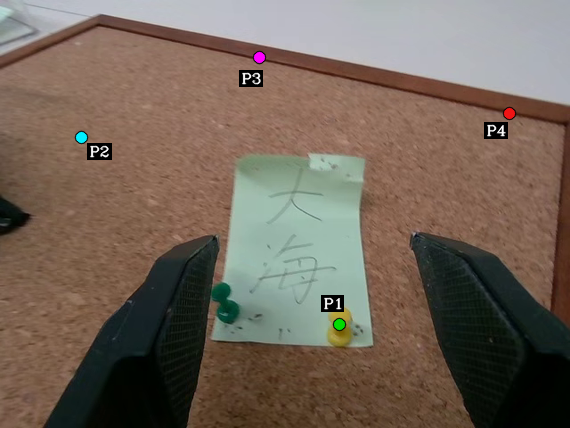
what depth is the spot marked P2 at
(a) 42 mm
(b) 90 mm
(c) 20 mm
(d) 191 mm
(d)
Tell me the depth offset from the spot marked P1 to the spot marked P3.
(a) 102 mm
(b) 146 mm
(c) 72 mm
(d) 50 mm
(b)
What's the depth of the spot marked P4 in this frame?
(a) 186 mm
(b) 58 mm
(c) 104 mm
(a)
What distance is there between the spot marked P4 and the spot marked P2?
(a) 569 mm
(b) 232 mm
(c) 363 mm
(b)
